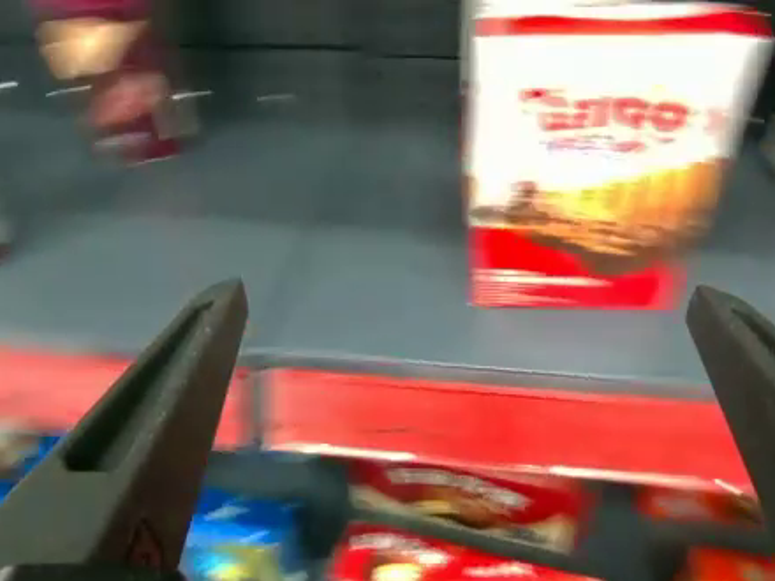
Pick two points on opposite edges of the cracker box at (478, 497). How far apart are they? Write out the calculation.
Actual span ~ 25.6 cm
Opposite edges: (351, 472), (584, 519)
Span in pixels = sqrt((584 - 351)**2 + (519 - 472)**2) = 238 px
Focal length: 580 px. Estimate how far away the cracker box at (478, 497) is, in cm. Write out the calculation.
Distance = focal length * actual span / span in pixels = 580 * 25.6 / 238 = 62.4 cm
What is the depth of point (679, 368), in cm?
28.7
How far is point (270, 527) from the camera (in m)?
0.53
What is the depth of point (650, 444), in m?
0.27
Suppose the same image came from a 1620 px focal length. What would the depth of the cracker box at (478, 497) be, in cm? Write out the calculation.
Distance = focal length * actual span / span in pixels = 1620 * 25.6 / 238 = 174.3 cm
